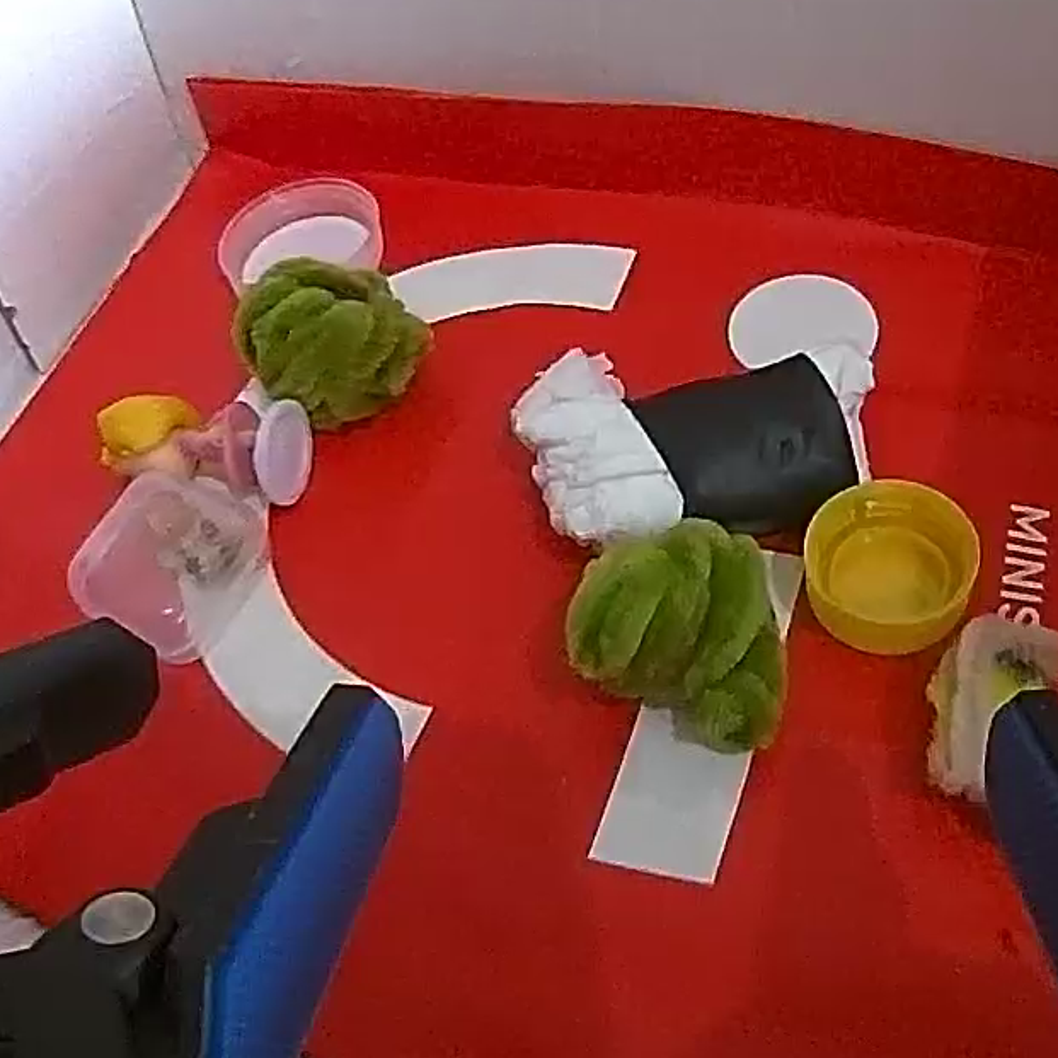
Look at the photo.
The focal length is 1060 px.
The estimated width of the fuzzy green plush at x=672, y=621 is 3 centimeters.
From where the picture was taken, the fuzzy green plush at x=672, y=621 is about 16 centimeters away.
